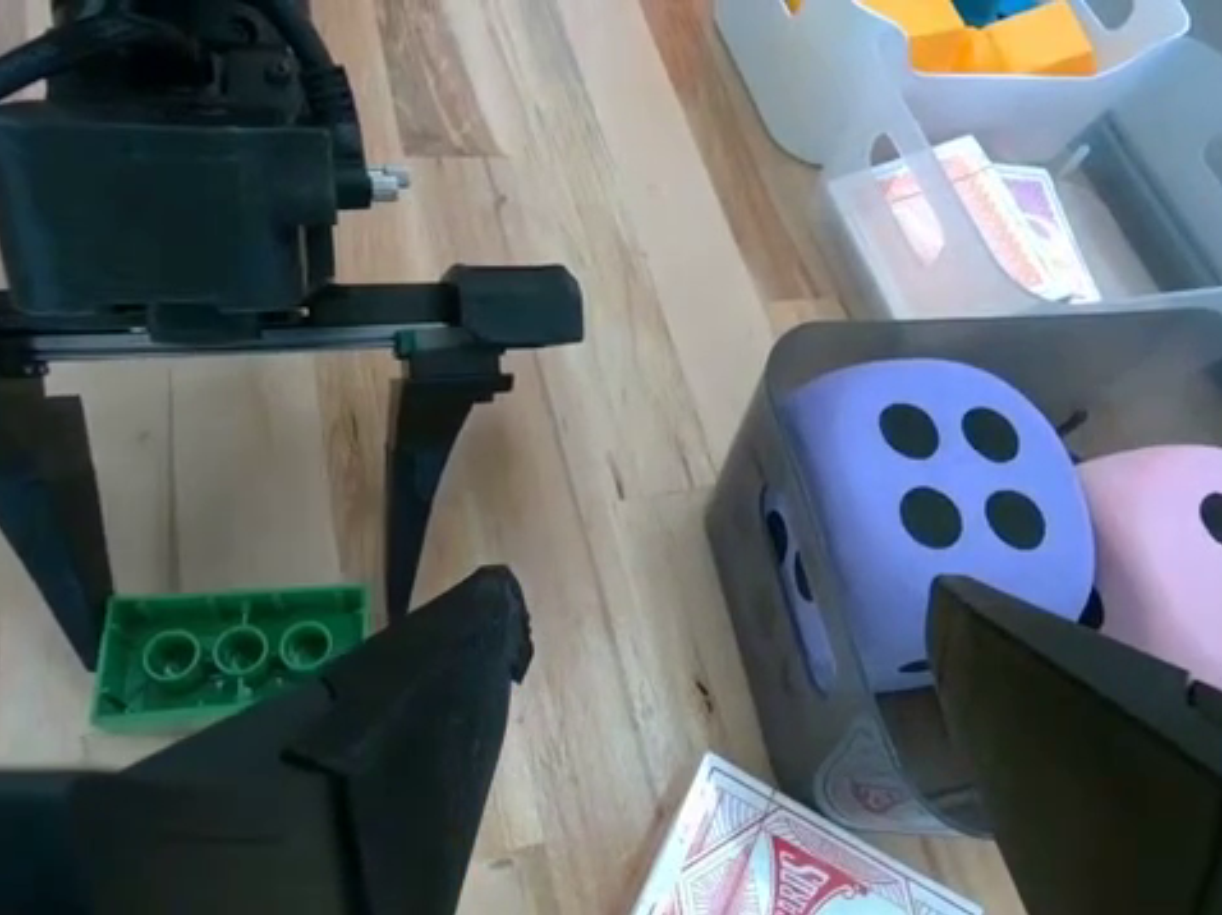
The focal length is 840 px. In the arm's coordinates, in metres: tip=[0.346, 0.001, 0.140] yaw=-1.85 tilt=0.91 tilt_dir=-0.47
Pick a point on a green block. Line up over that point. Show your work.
Green block: at (205, 653)
Spot straight below the gripper: (557, 795)
Gap right in the image: about -0.096 m
Gap up in the image: about 0.027 m
Image right, in the arm's axes = (cos(yaw), sin(yaw)) = (cos(-1.85), sin(-1.85)) = (-0.276, -0.961)
Image up, in the arm's axes = (-sin(yaw), cos(yaw)) = (0.961, -0.276)
Move = gap right * image right + gap up * image up = -0.096 * (-0.276, -0.961) + 0.027 * (0.961, -0.276) = (0.052, 0.085) m
Goal = tip + move = (0.346, 0.001) + (0.052, 0.085) = (0.398, 0.086) m
Distance to move = sqrt(0.052^2 + 0.085^2) = 0.100 m
Lined up to begin with (within 0.02 m)? 0.100 >= 0.02, so no
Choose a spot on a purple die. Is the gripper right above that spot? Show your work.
Purple die: at (944, 494)
Spot straight below the gripper: (557, 795)
Gap right in the image: about 0.086 m
Gap up in the image: about 0.064 m
Image right, in the arm's axes = (cos(yaw), sin(yaw)) = (cos(-1.85), sin(-1.85)) = (-0.276, -0.961)
Image up, in the arm's axes = (-sin(yaw), cos(yaw)) = (0.961, -0.276)
Move = gap right * image right + gap up * image up = 0.086 * (-0.276, -0.961) + 0.064 * (0.961, -0.276) = (0.038, -0.100) m
Goal = tip + move = (0.346, 0.001) + (0.038, -0.100) = (0.384, -0.099) m
Distance to move = sqrt(0.038^2 + (-0.100)^2) = 0.107 m
Lined up (within 0.02 m)? 0.107 >= 0.02, so no
